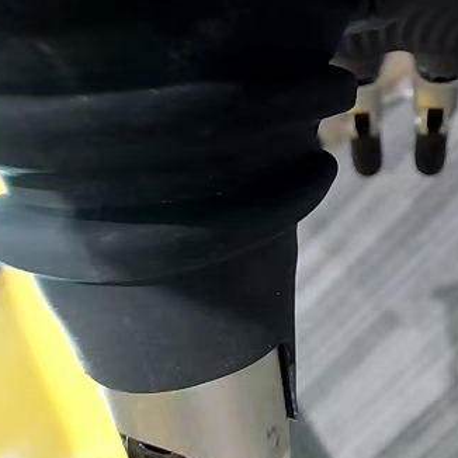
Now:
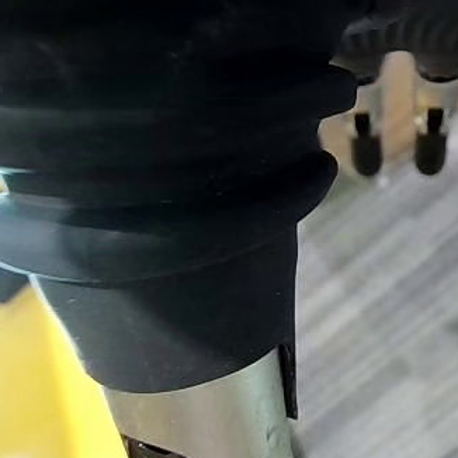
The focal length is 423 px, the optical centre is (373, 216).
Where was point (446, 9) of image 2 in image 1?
on the gripper
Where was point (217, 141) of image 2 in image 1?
on the gripper
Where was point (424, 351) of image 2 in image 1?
[413, 300]
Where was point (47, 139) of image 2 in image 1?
on the gripper
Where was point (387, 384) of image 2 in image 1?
[379, 335]
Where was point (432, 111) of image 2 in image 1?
on the gripper
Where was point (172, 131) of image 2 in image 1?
on the gripper
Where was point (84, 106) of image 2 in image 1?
on the gripper
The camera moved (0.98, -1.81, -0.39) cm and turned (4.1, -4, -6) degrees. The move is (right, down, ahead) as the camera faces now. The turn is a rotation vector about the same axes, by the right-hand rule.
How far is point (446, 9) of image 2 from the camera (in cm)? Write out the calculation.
Same point in image 1: it moves with the camera, so can't triangulate
Estimated depth ≈ 8.2 cm
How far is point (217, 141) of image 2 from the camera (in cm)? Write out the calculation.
Same point in image 1: it moves with the camera, so can't triangulate
Estimated depth ≈ 5.2 cm
